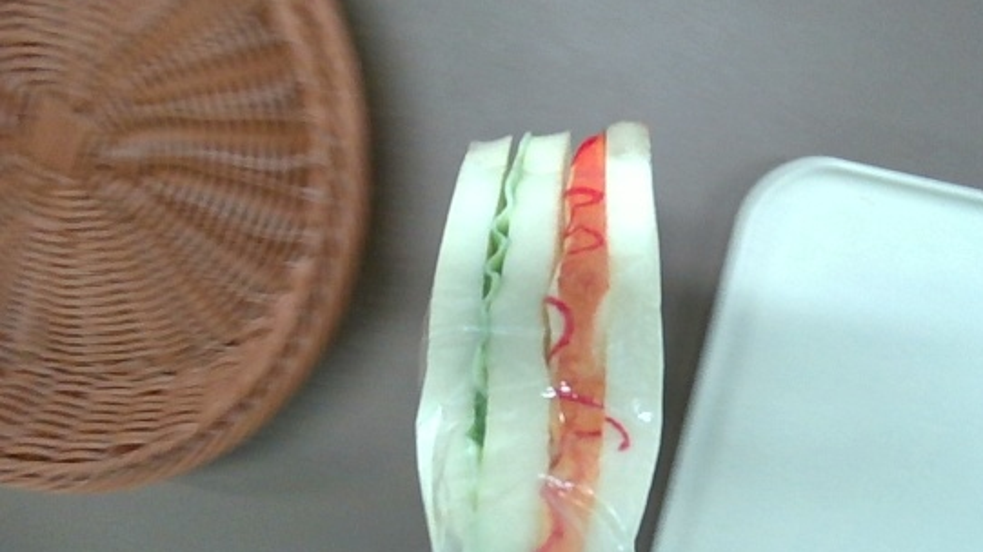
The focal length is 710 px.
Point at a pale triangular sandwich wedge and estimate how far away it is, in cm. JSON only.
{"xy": [547, 422], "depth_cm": 12.6}
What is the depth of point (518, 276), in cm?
14.3
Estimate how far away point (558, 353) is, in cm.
13.3
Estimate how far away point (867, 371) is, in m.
0.320
